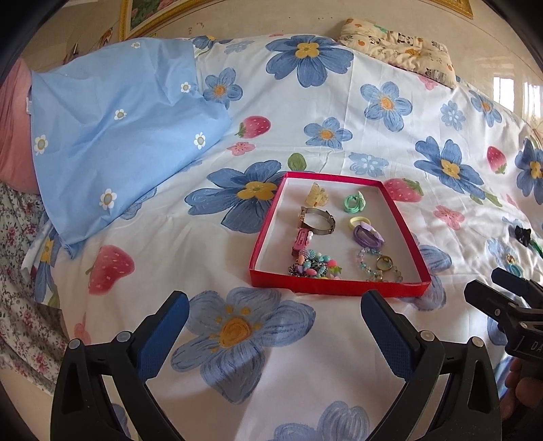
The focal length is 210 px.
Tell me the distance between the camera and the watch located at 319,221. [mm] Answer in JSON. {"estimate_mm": 336}
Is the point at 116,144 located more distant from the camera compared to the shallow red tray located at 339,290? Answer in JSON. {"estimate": true}
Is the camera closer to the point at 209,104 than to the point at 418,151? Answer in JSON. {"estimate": false}
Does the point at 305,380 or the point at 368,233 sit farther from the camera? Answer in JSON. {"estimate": "point at 368,233"}
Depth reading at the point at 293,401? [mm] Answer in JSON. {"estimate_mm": 115}
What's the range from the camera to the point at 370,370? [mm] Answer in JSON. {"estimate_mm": 126}
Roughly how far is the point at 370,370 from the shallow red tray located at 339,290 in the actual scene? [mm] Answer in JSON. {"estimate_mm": 94}
